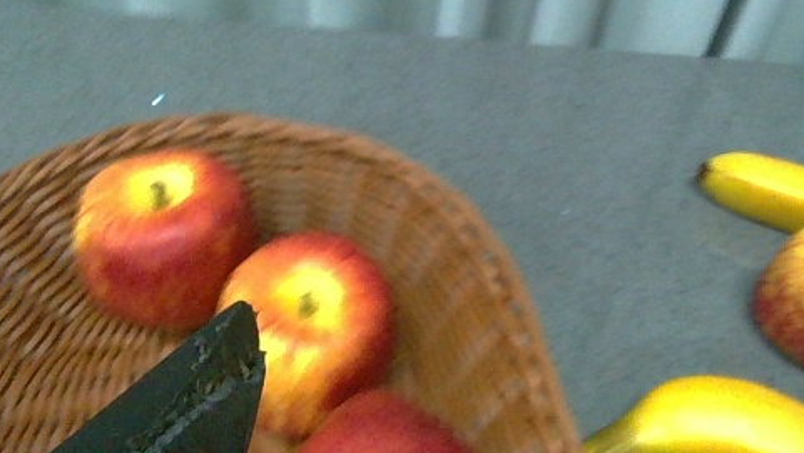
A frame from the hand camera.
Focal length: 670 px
- If the banana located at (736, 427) and the apple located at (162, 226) were packed in a box in reverse order from how the photo shows them, which side would the banana be on, left or right?
A. right B. left
- B
- If you cut out the banana and the apple and pasted them in a row reversing their left-to-right order, which would be leftmost, the apple or the banana?
A. the banana B. the apple
- A
- Suppose you tipped the photo onto its side so its top edge faced right. Which of the apple or the banana would sit nearer the left edge?
A. the banana B. the apple
- A
- Plotting raw top-origin pixel (x, y) centers on a standard y-up chart, which point sits nearer the chart's bottom, the apple or the banana?
A. the apple B. the banana
- A
